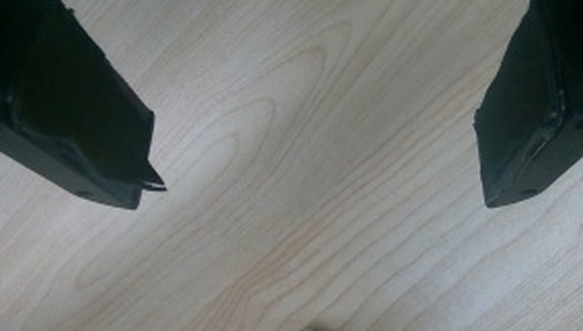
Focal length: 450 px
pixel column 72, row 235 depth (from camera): 217 millimetres
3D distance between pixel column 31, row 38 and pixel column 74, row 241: 163 millimetres
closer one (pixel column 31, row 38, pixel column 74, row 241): pixel column 31, row 38
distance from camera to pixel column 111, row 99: 95 millimetres
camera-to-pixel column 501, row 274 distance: 185 millimetres
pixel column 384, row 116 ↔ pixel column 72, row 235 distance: 152 millimetres
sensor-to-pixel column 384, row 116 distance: 186 millimetres
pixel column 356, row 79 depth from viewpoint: 186 millimetres
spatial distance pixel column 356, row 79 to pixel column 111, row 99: 113 millimetres
